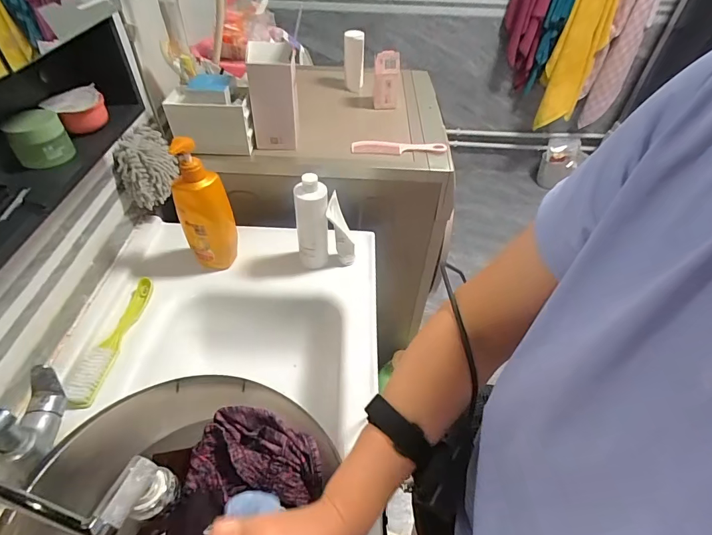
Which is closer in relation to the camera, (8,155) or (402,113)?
(8,155)

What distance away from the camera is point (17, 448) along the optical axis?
433mm

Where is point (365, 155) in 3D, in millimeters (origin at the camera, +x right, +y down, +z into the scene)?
(21, -251, 865)

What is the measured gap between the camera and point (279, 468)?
52.1cm

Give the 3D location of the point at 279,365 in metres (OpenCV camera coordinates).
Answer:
(-0.155, 0.198, 0.785)

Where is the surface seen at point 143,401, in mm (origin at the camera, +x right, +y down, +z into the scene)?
(-291, 183, 529)

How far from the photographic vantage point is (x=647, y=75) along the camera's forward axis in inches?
80.45

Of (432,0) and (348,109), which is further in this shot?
(432,0)

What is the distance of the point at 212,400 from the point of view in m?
0.570

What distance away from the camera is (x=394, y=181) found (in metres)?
0.862

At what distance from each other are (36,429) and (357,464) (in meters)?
0.403

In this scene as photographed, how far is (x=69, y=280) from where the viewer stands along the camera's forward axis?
24.41 inches

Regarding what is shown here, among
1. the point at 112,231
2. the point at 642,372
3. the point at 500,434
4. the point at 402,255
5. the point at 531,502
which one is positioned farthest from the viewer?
the point at 402,255

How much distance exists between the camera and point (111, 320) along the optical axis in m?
0.690

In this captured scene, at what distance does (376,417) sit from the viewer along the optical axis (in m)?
0.369

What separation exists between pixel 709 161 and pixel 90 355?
29.03 inches

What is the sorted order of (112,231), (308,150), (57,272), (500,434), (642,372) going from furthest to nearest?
(308,150) → (112,231) → (57,272) → (500,434) → (642,372)

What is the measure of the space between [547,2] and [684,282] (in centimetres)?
207.6

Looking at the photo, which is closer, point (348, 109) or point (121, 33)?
point (121, 33)

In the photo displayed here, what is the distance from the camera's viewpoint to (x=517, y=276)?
320 millimetres

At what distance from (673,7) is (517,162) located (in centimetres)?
95.8

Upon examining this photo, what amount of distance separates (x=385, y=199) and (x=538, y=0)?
1.538 metres

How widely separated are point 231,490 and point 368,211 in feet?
2.063
